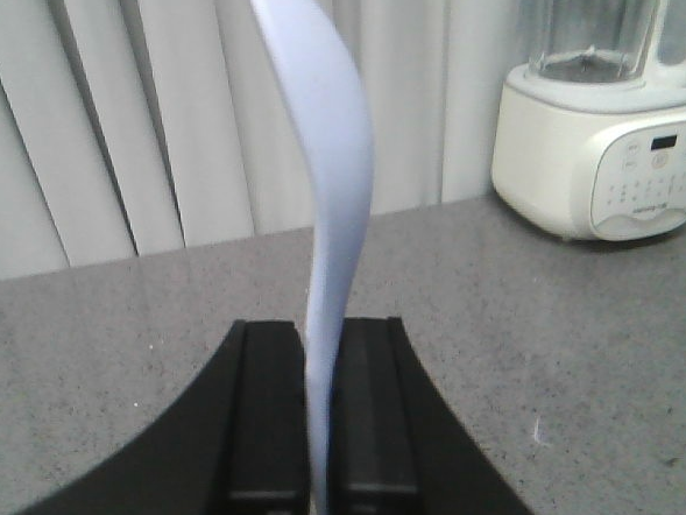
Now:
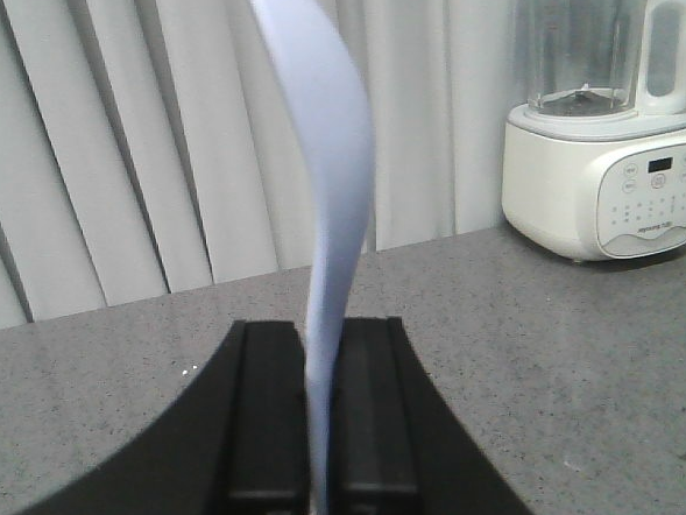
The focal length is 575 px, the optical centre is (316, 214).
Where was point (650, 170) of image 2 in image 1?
[653, 148]
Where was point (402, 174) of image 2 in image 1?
[389, 137]
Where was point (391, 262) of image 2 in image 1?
[373, 231]
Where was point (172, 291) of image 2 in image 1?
[140, 253]
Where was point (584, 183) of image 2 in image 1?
[582, 158]
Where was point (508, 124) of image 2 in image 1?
[506, 86]
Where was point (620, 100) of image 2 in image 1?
[627, 68]
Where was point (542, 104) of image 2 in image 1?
[544, 66]
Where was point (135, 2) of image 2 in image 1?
out of view
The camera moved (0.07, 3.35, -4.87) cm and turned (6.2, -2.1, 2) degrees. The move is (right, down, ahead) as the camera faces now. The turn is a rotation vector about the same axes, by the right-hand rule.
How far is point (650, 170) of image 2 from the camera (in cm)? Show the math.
Match in image 1: (653, 148)
Lens distortion: small
Corrected for the turn = (653, 148) rotated by (-6.2, 2.1, -2) degrees = (678, 197)
Shift in x = 678 − 650 = 28 px
Pixels from centre = 678 − 316 = 362 px
Depth = (focal length × move right − pixels from centre × move ahead) ÷ shift = (575 × 0.07 − 362 × (-4.87)) ÷ 28 = (40.25 − (-1762.94)) ÷ 28 = 1803.19 ÷ 28 = 64.4 cm
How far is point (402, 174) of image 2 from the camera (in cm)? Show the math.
Match in image 1: (389, 137)
Lens distortion: small
Corrected for the turn = (389, 137) rotated by (-6.2, 2.1, -2) degrees = (408, 197)
Shift in y = 197 − 174 = 23 px
Pixels from centre = 197 − 214 = -17 px
Depth = (focal length × move down − pixels from centre × move ahead) ÷ shift = (575 × 3.35 − (-17) × (-4.87)) ÷ 23 = (1926.25 − 82.79) ÷ 23 = 1843.46 ÷ 23 = 80.2 cm
